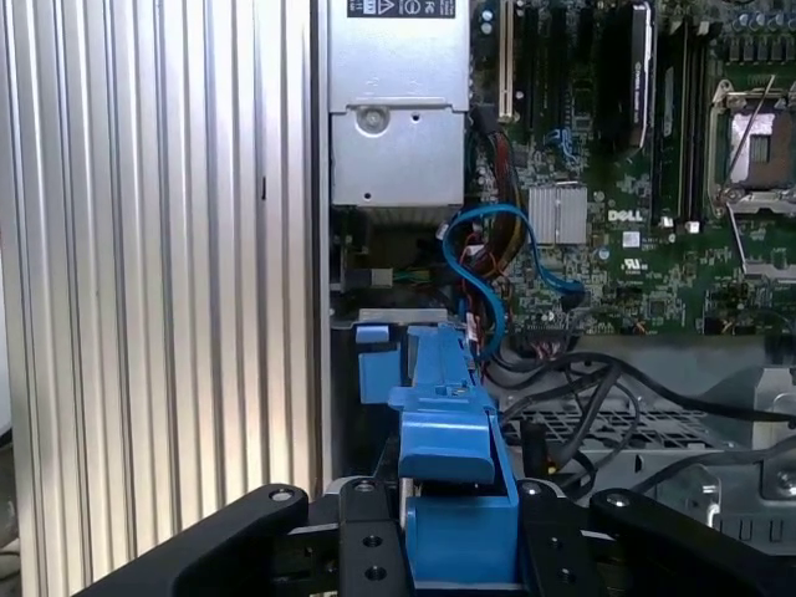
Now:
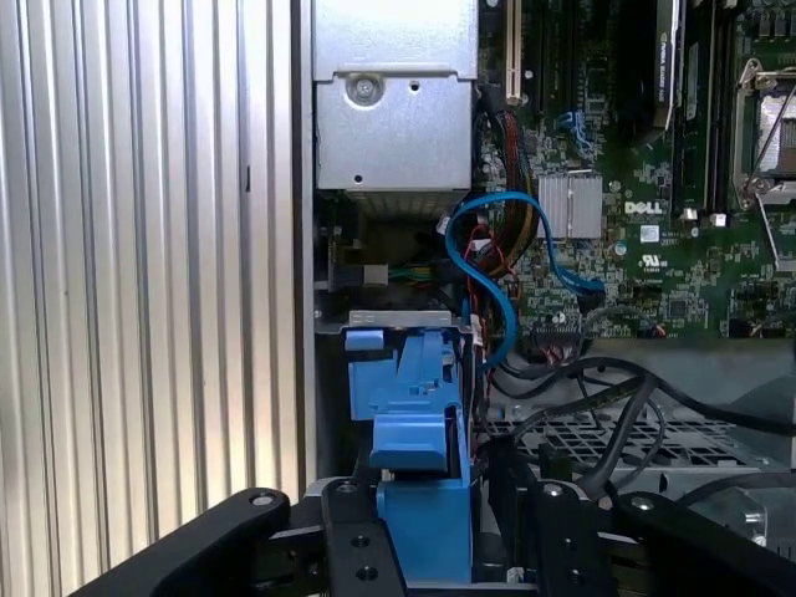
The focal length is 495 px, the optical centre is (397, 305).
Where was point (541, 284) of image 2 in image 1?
[532, 285]
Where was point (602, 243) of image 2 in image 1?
[587, 248]
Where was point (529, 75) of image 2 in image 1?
[520, 95]
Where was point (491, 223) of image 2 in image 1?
[486, 229]
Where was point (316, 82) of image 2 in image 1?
[331, 114]
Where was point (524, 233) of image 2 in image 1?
[513, 240]
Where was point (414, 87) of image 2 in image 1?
[415, 118]
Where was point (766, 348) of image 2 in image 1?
[738, 344]
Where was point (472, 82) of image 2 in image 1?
[464, 113]
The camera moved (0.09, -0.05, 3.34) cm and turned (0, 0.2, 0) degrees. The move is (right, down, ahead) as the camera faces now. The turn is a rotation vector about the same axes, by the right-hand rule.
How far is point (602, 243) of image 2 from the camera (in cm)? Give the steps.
Match in image 1: (587, 248)
Lens distortion: small
Without the rotation = (587, 248) rotated by (0, -0.2, 0) degrees = (585, 248)
Shift in x = 585 - 602 = -17 px
Pixels from centre = 585 - 397 = 188 px
Depth = (focal length * move right - pixels from centre * move ahead) / shift = (495 * 0.09 - 188 * 3.34) / (-17) = (44.55 - 627.92) / (-17) = -583.37 / (-17) = 34.3 cm
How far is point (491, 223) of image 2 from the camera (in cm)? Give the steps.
Match in image 1: (486, 229)
Lens distortion: small
Without the rotation = (486, 229) rotated by (0, -0.2, 0) degrees = (484, 229)
Shift in x = 484 - 491 = -7 px, too small to triangulate
Depth by eye ≈ 31.0 cm
